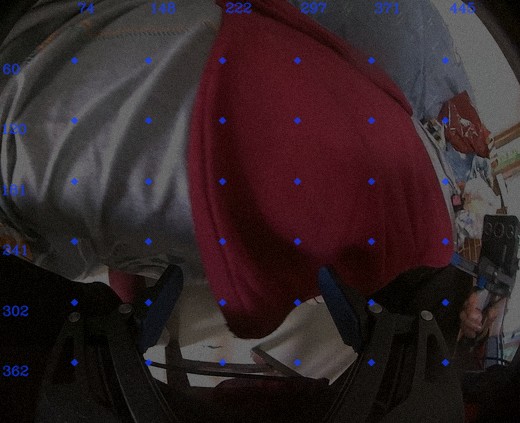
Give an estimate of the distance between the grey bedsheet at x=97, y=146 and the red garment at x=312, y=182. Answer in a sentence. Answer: Going straight from the grey bedsheet at x=97, y=146 to the red garment at x=312, y=182 covers 11 centimeters.
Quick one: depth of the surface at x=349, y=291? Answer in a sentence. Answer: In this image, the depth of the surface at x=349, y=291 is roughly 8 centimeters.
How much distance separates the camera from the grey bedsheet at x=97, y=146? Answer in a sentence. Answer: In camera coordinates, the grey bedsheet at x=97, y=146 has a depth of 7 centimeters.
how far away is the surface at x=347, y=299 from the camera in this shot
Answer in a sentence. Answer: The surface at x=347, y=299 lies at roughly 8 centimeters from the camera.
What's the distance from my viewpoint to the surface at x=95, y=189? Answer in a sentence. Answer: The surface at x=95, y=189 lies at roughly 7 centimeters from the camera.
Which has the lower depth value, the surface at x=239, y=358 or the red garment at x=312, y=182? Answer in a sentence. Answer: Of the surface at x=239, y=358 and the red garment at x=312, y=182, the lower depth value goes to the red garment at x=312, y=182.
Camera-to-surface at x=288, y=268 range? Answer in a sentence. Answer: Looking through the camera, the surface at x=288, y=268 is about 12 centimeters away.
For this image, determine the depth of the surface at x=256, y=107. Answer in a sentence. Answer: The photo places the surface at x=256, y=107 at a depth of 10 centimeters.
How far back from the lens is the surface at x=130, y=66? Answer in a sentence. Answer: Seen from the camera, the surface at x=130, y=66 lies at a depth of 8 centimeters.
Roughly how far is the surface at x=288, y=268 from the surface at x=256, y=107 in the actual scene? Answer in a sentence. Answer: The distance separating the surface at x=288, y=268 and the surface at x=256, y=107 is roughly 9 centimeters.
